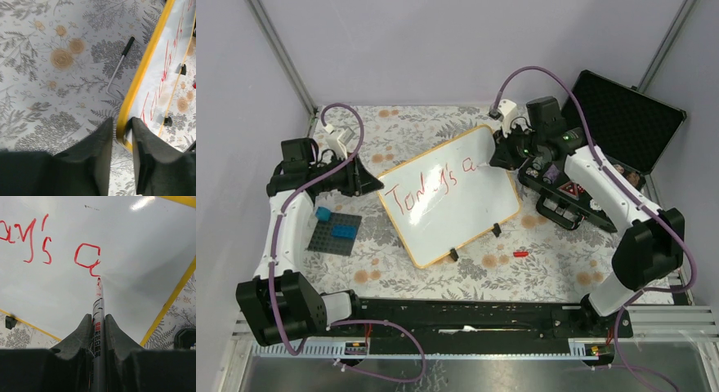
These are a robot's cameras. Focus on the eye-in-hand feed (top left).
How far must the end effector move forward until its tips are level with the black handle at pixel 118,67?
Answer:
0.219 metres
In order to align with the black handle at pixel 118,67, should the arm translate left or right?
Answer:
Left
